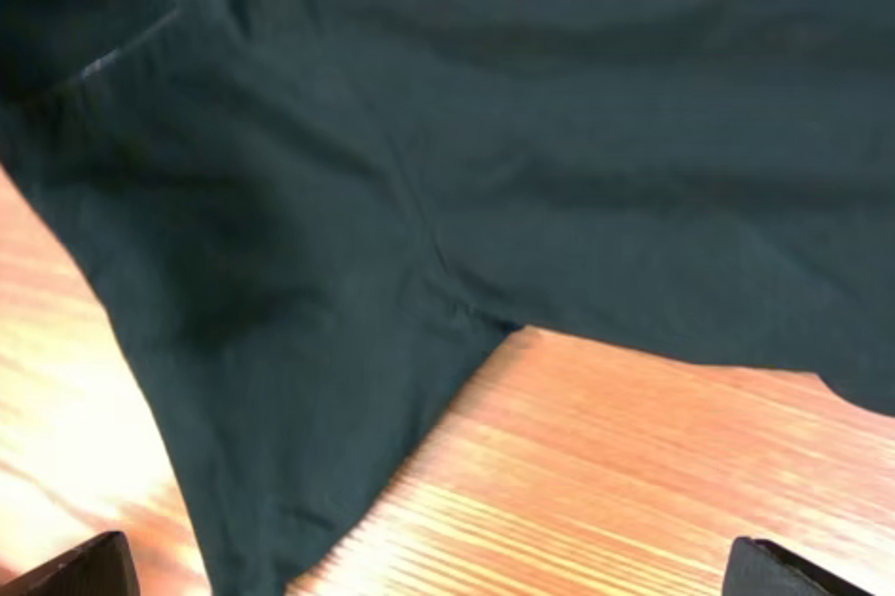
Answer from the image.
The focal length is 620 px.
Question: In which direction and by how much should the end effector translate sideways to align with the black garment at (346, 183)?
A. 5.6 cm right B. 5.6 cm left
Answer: B

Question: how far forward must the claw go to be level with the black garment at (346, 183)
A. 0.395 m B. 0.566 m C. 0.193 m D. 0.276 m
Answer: D

